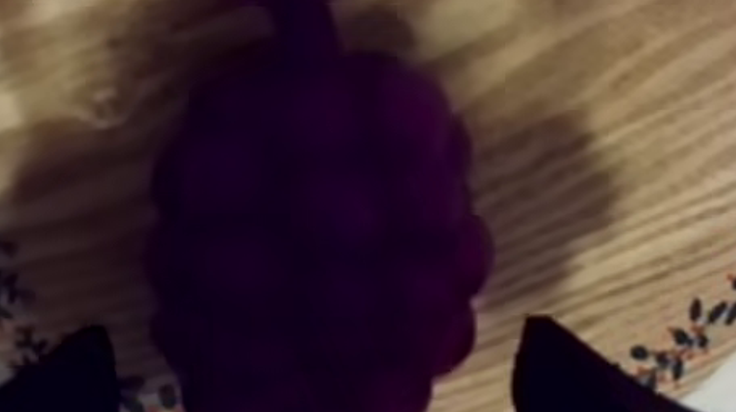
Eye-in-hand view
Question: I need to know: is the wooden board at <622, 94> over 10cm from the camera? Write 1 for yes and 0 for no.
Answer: 1

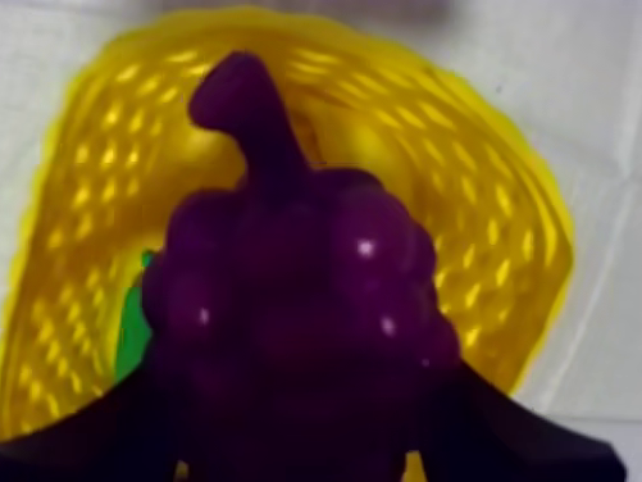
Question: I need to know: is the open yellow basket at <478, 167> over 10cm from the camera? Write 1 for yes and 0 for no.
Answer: 1

